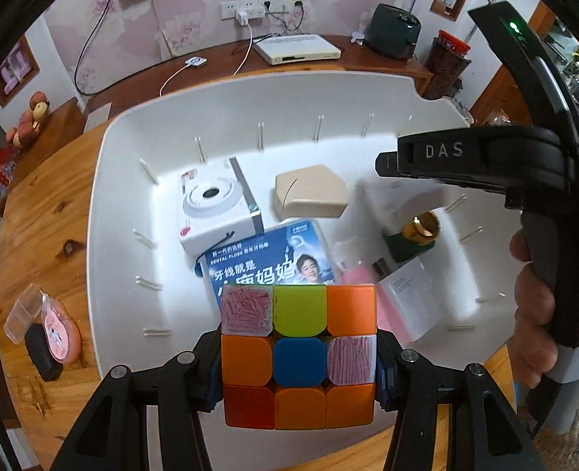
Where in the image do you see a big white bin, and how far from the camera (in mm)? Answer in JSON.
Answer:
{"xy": [256, 103], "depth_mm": 181}

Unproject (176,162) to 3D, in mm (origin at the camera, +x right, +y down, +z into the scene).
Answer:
(-108, -71, 206)

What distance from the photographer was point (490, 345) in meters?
0.10

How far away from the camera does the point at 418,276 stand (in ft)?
0.55

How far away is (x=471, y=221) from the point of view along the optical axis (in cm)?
19.4

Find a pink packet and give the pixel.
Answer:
(60, 335)

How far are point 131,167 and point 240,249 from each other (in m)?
0.12

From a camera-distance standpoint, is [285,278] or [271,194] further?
[271,194]

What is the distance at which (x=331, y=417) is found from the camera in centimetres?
6.4

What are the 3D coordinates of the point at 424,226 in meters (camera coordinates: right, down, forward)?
(0.107, -0.008, 0.170)

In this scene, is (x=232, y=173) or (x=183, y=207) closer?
(x=183, y=207)

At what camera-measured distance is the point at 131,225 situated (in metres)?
0.15

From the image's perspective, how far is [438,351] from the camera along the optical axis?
0.489ft

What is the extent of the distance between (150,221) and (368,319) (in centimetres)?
19.5

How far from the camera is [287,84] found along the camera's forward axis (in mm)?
171

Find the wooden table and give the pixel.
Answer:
[40, 221]

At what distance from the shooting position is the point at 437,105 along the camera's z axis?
0.633 feet

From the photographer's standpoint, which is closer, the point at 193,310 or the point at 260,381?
the point at 260,381

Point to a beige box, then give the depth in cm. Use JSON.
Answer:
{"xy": [310, 193], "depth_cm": 19.0}

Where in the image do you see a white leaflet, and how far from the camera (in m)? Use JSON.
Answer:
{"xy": [408, 300], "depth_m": 0.159}

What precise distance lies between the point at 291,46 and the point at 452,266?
3.353 ft

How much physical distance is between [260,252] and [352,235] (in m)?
0.09

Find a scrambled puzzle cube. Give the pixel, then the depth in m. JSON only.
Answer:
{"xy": [298, 355], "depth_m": 0.072}
